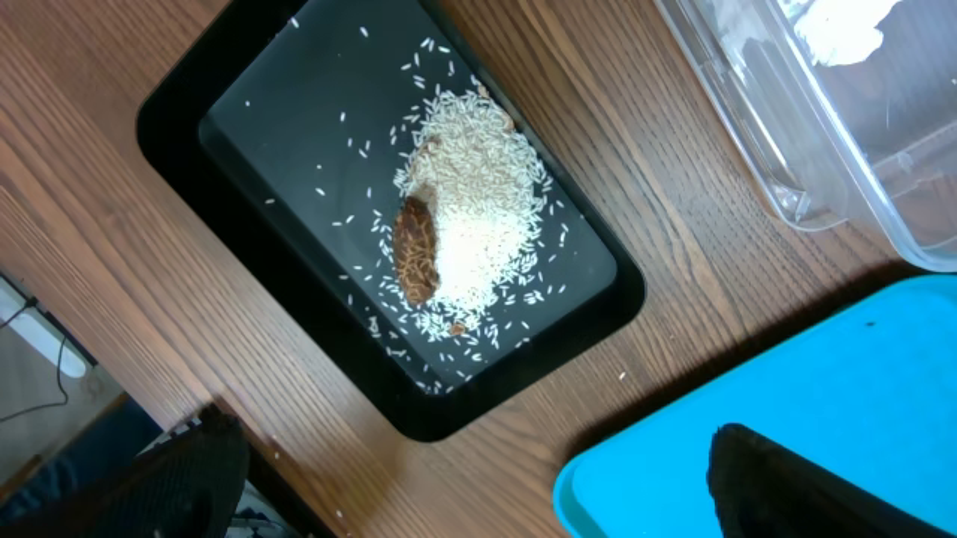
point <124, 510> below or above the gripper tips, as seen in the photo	below
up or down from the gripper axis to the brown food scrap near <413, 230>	down
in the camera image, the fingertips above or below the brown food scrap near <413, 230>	below
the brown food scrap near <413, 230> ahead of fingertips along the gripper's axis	20.1 cm
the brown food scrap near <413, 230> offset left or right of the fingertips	4.0 cm to the left
